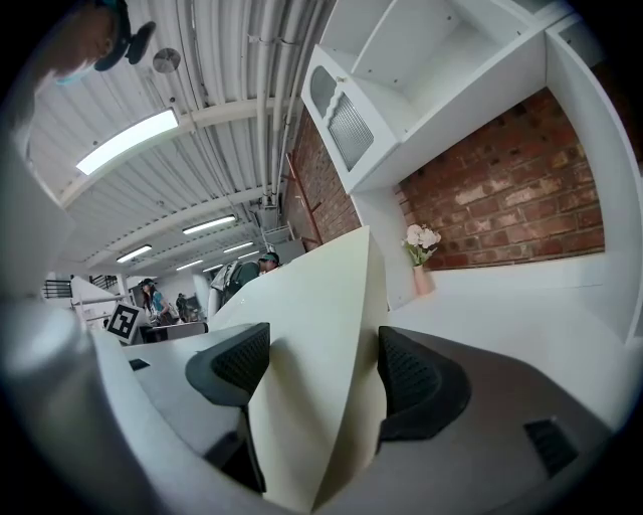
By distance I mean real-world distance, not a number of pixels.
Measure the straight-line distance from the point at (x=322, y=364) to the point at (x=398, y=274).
Just about 621 millimetres.
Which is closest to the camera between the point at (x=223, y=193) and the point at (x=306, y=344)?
the point at (x=306, y=344)
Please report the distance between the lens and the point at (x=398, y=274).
That's 603 millimetres.
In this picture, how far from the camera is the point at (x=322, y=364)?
About 70 millimetres from the camera.
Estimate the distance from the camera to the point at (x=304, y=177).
About 1803 millimetres.
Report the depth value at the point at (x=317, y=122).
I'd estimate 578 millimetres.
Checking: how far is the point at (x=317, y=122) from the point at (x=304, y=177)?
Just about 1290 millimetres.
